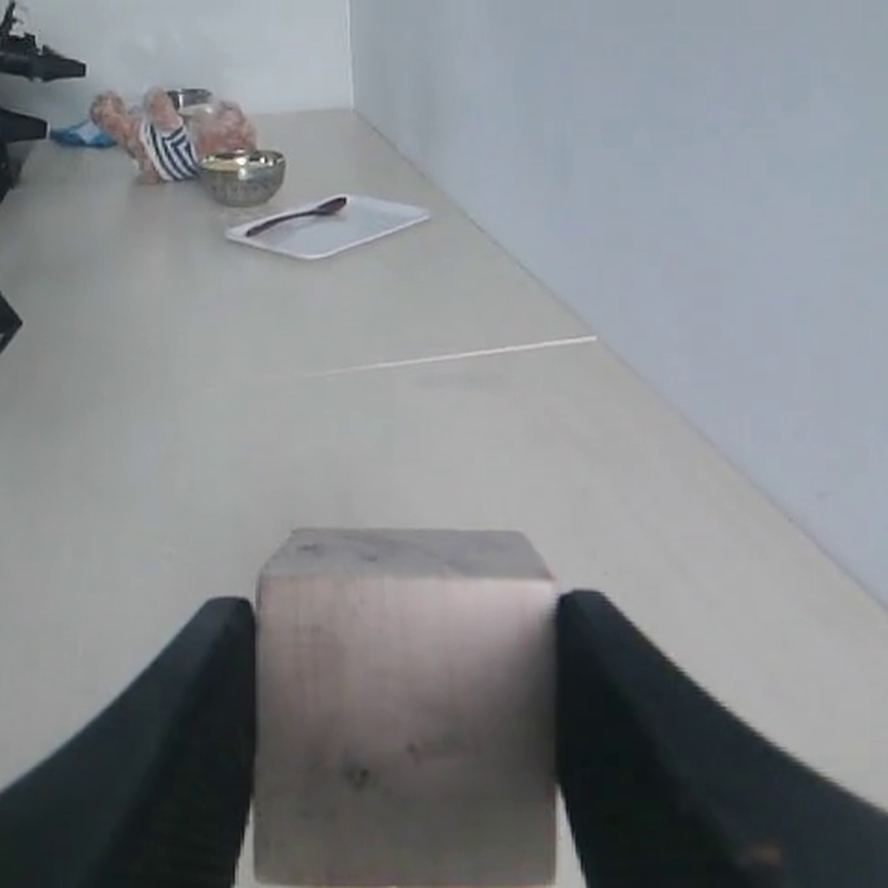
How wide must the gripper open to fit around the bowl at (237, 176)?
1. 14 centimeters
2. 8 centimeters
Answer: 2.
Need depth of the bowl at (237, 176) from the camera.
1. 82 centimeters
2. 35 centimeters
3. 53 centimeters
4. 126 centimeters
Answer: 4.
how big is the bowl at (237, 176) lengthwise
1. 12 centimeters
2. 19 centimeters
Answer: 1.
